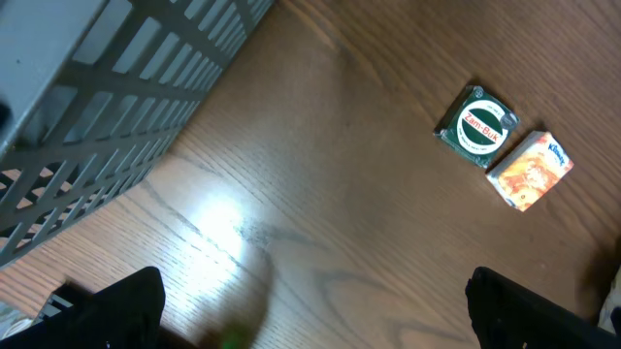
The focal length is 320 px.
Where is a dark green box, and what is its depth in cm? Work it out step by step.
Pixel: (475, 127)
Edges: (457, 152), (496, 99)
Size in the image = √((496 - 457)² + (152 - 99)²) = 66 px
Real size ≈ 6.7 cm
Distance = focal length · real size / size in the image = 320 · 6.7 / 66 = 32.5 cm
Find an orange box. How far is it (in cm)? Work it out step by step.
Pixel: (531, 170)
Edges: (513, 151), (548, 189)
Size in the image = √((548 - 513)² + (189 - 151)²) = 52 px
Real size ≈ 5.5 cm
Distance = focal length · real size / size in the image = 320 · 5.5 / 52 = 33.8 cm
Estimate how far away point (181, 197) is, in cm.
34.8
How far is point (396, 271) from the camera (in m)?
0.372
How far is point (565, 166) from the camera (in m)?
0.331
